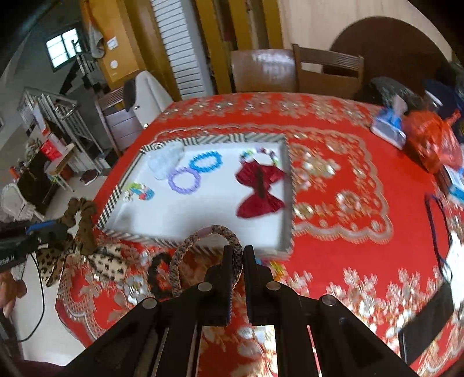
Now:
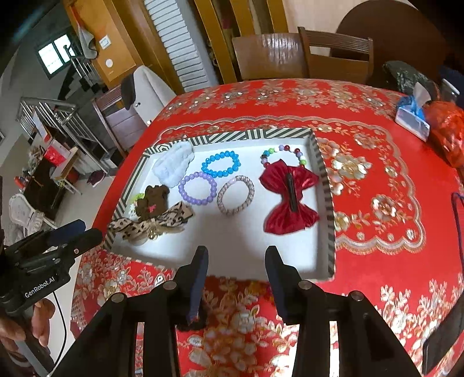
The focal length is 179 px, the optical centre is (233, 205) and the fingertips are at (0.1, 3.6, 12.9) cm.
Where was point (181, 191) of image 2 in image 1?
[170, 182]
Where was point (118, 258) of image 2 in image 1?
[109, 237]
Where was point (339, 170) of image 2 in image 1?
[308, 170]
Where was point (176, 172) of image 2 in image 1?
[167, 167]
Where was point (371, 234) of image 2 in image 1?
[334, 223]
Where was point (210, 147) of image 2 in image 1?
[198, 148]
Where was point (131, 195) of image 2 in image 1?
[126, 184]
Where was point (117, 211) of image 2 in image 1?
[112, 196]
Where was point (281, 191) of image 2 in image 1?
[253, 184]
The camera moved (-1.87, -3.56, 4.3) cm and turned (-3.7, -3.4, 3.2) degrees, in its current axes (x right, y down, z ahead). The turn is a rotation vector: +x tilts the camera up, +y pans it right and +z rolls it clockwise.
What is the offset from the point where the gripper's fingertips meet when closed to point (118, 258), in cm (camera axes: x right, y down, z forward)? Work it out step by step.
Same point in image 1: (109, 237)
Lens distortion: too large to triangulate
Depth ≈ 25.6 cm
Right of the camera ≈ -20.1 cm
Down from the camera ≈ 9.2 cm
From the fingertips = (right, down, depth) - fingertips = (-20.1, 9.2, 25.6) - (0.1, 3.6, 12.9) = (-20.2, 5.6, 12.7) cm
Between the fingers? no
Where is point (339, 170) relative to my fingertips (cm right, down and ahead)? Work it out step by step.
Same point in image 1: (308, 170)
Lens distortion: too large to triangulate
Depth ≈ 24.1 cm
Right of the camera ≈ 16.5 cm
Down from the camera ≈ -5.6 cm
From the fingertips = (right, down, depth) - fingertips = (16.5, -5.6, 24.1) - (0.1, 3.6, 12.9) = (16.4, -9.2, 11.2) cm
Between the fingers? no
